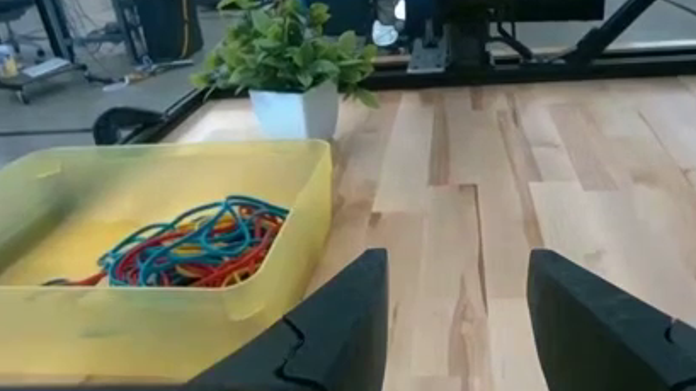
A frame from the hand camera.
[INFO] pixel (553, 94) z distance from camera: 44.8 centimeters
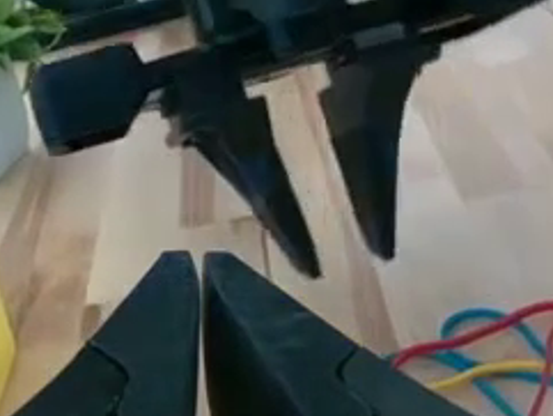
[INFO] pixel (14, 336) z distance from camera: 32.9 centimeters
